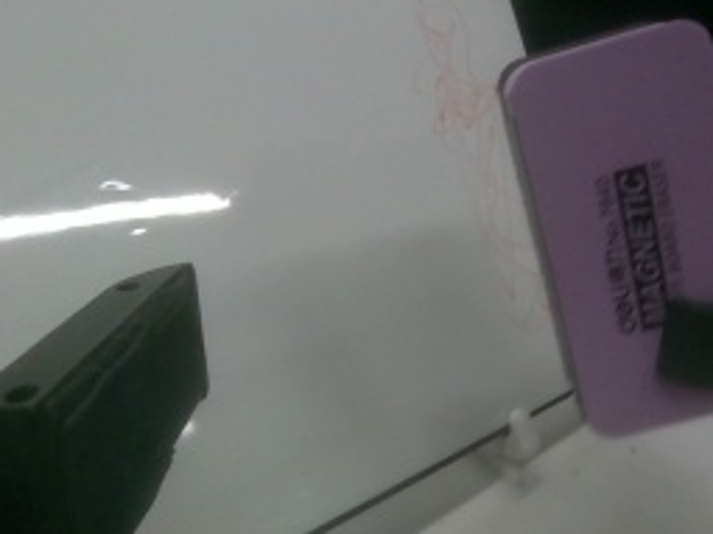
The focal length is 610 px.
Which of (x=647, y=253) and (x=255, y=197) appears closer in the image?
(x=647, y=253)

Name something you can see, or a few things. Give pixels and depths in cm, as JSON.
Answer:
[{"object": "eraser", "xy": [624, 197], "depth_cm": 15.0}]

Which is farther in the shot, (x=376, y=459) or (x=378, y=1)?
(x=378, y=1)

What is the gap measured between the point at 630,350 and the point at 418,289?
11.2 centimetres

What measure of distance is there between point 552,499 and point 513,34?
0.26 m

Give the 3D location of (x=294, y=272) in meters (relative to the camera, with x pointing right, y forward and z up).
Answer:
(-0.022, 0.227, -0.002)

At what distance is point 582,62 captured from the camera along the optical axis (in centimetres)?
14.8

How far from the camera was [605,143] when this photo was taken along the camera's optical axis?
149 millimetres

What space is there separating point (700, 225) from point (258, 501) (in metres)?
0.16

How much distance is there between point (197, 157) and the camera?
215 millimetres

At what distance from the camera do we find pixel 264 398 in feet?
0.68

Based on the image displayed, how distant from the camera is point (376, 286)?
0.813ft

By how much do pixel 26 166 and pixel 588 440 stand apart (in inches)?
11.34

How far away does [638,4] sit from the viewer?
108.4cm

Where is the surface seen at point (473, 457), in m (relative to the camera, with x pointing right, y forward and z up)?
(0.058, 0.294, -0.093)

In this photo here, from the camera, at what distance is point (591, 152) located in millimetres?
150

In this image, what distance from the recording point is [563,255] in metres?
0.15

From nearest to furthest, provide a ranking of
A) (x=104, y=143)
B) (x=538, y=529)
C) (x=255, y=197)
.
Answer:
(x=104, y=143)
(x=255, y=197)
(x=538, y=529)
